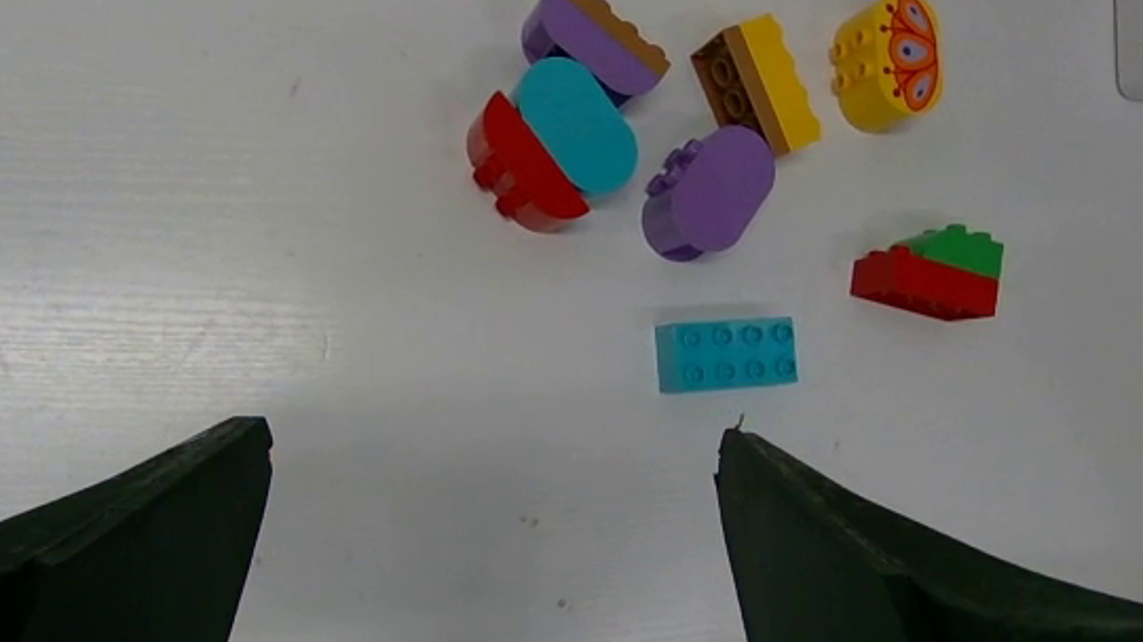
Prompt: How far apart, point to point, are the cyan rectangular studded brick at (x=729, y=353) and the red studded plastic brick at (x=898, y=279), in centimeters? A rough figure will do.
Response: About 9 centimeters.

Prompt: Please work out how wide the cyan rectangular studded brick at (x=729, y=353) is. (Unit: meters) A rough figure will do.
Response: About 0.03 meters.

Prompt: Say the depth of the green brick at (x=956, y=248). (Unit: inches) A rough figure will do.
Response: About 16 inches.

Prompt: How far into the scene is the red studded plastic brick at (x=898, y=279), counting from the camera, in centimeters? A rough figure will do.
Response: About 40 centimeters.

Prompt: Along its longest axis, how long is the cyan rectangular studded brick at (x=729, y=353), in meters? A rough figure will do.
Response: About 0.07 meters.

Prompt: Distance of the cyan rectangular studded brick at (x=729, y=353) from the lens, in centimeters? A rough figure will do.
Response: About 38 centimeters.

